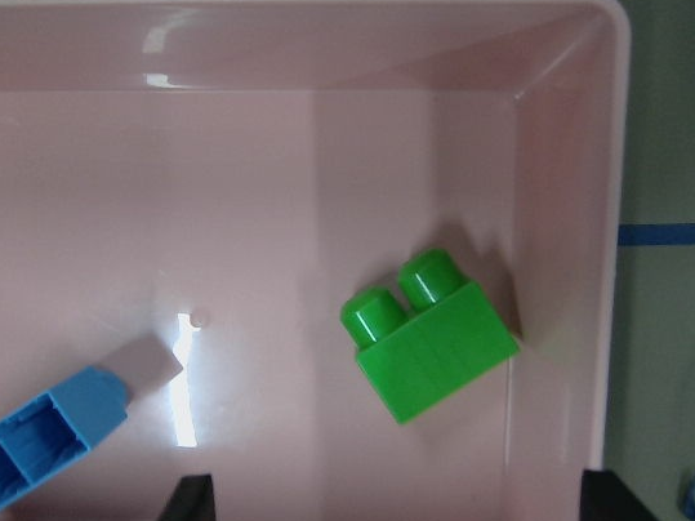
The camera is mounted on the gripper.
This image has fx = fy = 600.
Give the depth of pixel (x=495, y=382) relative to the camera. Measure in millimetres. 294 millimetres, roughly.
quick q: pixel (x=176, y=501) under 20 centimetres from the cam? yes
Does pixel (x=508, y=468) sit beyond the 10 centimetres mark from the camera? yes
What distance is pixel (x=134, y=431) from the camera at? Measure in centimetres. The camera is 30.7 centimetres from pixel (x=134, y=431).
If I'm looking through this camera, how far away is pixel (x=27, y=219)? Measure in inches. I'd estimate 11.7 inches.
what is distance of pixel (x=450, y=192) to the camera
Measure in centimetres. Maybe 28.6 centimetres.
